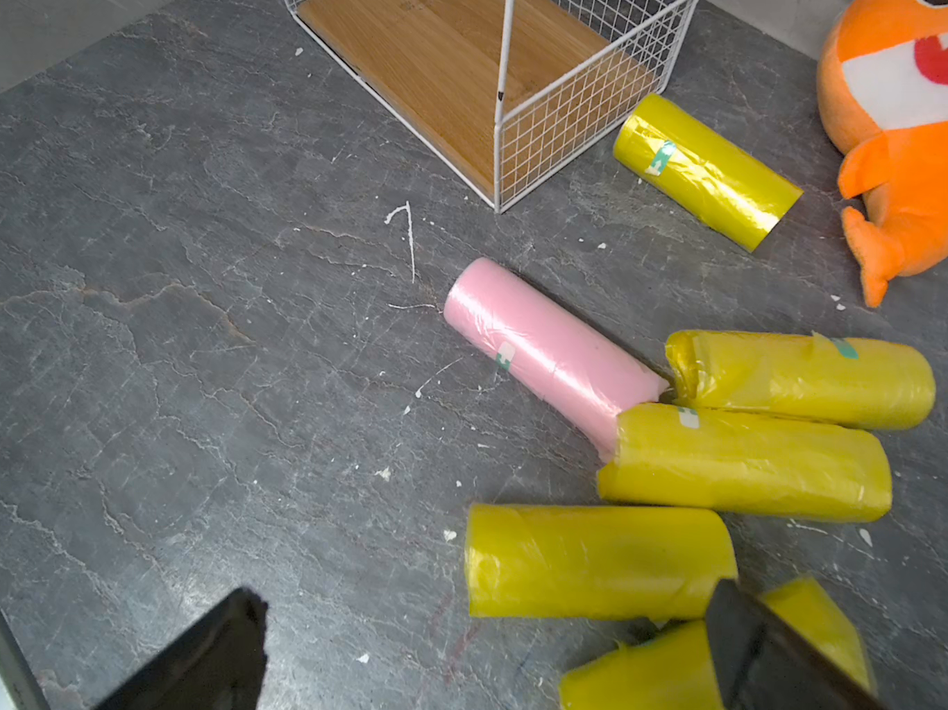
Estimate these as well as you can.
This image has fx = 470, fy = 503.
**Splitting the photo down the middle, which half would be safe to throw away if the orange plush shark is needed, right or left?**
left

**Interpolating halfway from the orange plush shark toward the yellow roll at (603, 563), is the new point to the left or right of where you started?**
left

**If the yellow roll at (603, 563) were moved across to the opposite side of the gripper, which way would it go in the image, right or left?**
left

